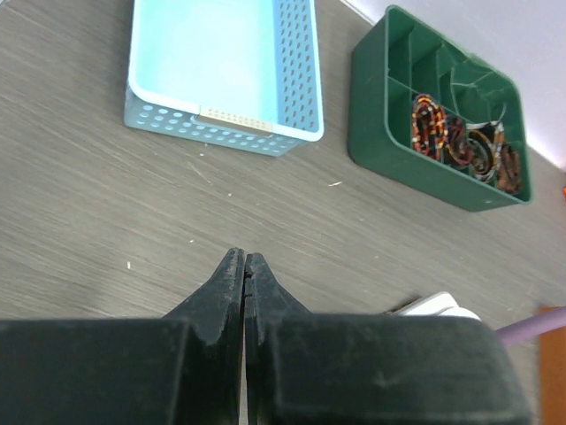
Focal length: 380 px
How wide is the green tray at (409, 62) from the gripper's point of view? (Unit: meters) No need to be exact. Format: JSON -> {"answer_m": 0.33}
